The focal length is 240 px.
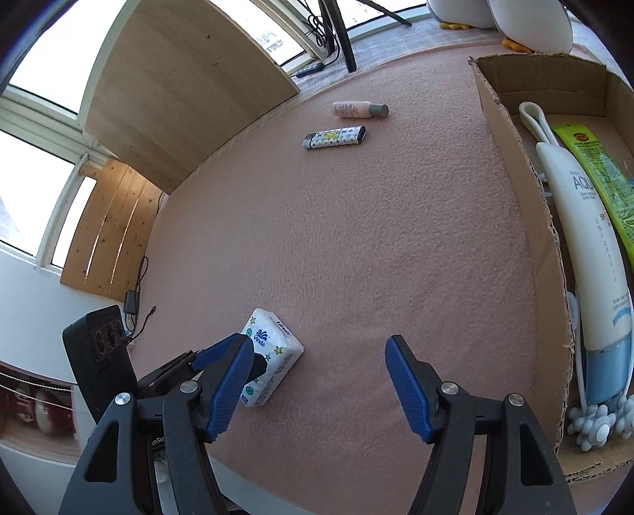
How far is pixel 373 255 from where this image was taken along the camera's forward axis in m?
0.19

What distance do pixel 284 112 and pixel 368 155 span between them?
23.7 centimetres

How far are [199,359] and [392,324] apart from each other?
0.18 meters

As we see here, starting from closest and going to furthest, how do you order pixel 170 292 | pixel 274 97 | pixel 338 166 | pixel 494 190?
pixel 494 190 → pixel 338 166 → pixel 274 97 → pixel 170 292

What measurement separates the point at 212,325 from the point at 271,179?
0.21 metres

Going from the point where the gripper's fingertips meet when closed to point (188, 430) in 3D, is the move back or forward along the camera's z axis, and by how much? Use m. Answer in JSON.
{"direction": "back", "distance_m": 0.077}

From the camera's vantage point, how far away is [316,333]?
19.8cm

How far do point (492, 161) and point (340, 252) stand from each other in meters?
0.15

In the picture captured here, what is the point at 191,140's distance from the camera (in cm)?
46.7

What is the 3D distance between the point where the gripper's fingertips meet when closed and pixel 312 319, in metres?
0.07

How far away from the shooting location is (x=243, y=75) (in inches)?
12.66

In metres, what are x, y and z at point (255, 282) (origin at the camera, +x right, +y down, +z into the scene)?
(-0.069, 0.008, 0.261)

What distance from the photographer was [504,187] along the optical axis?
133 millimetres

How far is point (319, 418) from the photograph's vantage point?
0.563 ft

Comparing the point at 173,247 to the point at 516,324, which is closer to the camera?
the point at 516,324

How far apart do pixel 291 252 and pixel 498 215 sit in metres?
0.19

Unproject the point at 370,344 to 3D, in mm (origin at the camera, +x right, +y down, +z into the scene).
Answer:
(38, 50, 168)

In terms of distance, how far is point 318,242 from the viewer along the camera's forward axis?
22.3cm

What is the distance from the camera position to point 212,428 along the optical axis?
0.198ft

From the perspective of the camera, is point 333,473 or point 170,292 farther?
point 170,292

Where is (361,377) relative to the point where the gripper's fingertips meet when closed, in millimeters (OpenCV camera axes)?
(30, 37, 35)

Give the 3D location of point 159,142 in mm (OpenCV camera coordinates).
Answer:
(-411, -344, 465)

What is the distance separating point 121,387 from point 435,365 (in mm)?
235

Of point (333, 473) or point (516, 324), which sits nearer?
point (516, 324)

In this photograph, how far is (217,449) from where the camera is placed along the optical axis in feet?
0.75

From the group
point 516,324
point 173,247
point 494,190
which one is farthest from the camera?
point 173,247

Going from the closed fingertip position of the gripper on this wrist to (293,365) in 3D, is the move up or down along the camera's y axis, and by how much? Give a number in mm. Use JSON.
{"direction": "down", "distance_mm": 42}
